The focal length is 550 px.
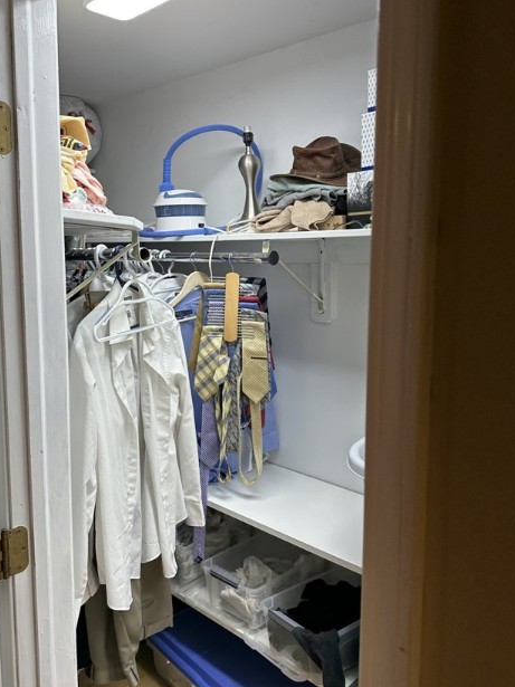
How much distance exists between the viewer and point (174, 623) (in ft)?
7.00

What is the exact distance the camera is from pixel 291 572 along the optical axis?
73.1 inches

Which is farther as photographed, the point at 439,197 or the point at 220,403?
the point at 220,403

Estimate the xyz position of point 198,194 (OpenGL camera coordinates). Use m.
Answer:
(-0.22, 0.56, -2.06)

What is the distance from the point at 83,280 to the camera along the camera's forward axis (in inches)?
60.5

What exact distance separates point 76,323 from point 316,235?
698mm

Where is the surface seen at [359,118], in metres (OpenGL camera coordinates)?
(0.33, 0.73, -1.77)

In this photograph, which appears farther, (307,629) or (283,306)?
(283,306)

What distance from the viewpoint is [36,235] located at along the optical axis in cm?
94

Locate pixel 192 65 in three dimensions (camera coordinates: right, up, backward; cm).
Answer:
(-25, 108, -211)

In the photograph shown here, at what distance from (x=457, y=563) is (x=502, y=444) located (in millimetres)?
98

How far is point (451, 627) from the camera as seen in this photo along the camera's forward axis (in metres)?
0.43

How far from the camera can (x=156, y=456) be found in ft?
5.09

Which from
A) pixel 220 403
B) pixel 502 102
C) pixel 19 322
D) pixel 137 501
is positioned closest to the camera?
pixel 502 102

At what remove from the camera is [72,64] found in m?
2.10

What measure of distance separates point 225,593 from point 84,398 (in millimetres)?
887

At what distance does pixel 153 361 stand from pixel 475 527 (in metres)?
1.22

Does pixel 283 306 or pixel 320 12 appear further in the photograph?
pixel 283 306

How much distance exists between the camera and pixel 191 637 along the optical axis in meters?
2.06

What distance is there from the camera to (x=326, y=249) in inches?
72.1

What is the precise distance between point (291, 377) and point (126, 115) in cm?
149

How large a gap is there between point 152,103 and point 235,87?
52 centimetres

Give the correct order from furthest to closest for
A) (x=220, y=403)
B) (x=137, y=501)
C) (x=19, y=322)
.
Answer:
(x=220, y=403)
(x=137, y=501)
(x=19, y=322)
